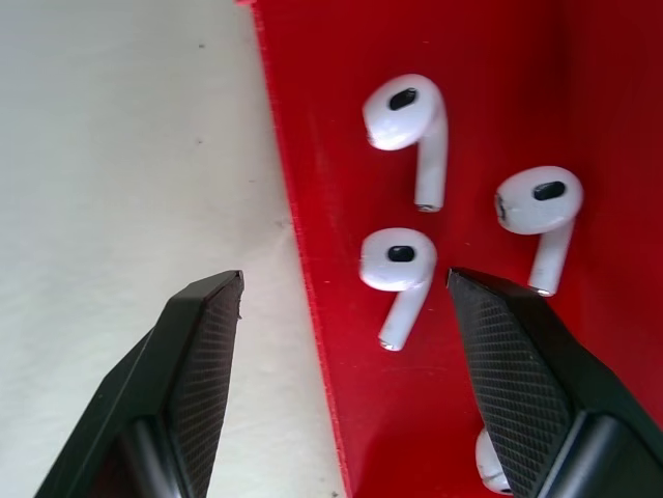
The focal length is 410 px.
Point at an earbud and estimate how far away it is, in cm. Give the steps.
Location: (404, 113)
Edge pixels: (396, 78), (427, 210)
Size in pixels = √((427 − 396)² + (210 − 78)²) = 136 px
Real size ≈ 3.3 cm
Distance = focal length × real size / size in pixels = 410 × 3.3 / 136 = 9.9 cm
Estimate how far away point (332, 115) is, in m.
0.10
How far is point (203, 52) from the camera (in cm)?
11.0
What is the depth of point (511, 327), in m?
0.07
